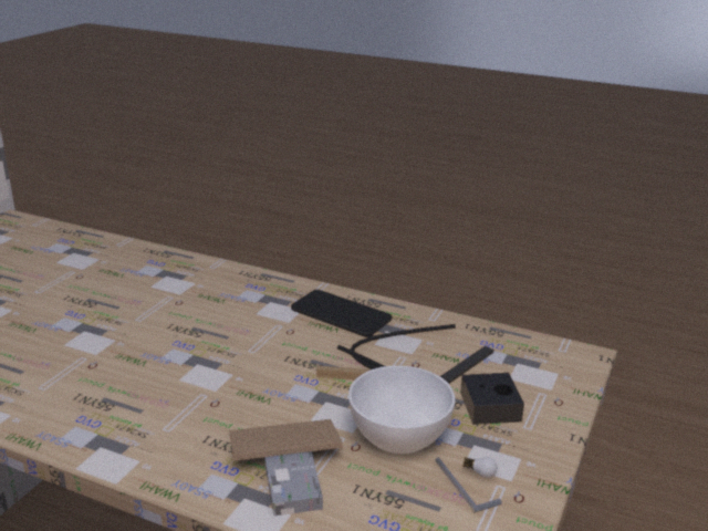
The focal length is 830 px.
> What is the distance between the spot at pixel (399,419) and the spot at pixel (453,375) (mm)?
Approximately 123 mm.
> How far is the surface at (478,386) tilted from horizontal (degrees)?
Approximately 1 deg.
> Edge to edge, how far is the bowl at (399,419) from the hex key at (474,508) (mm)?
Approximately 17 mm.
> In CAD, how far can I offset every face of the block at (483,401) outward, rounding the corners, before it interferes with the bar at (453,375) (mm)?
Approximately 22 mm.
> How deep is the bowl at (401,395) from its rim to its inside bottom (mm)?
Approximately 47 mm.
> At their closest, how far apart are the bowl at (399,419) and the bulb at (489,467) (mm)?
Approximately 37 mm.
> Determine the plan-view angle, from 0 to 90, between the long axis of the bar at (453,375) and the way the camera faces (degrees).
Approximately 42 deg.
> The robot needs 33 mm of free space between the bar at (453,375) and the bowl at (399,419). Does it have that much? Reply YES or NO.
YES.
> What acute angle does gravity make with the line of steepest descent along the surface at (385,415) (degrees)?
Approximately 89 deg.
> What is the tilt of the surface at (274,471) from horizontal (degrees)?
Approximately 1 deg.
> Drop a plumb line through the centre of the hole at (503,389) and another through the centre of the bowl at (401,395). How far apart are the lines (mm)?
Approximately 137 mm.
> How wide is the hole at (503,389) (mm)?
Approximately 24 mm.
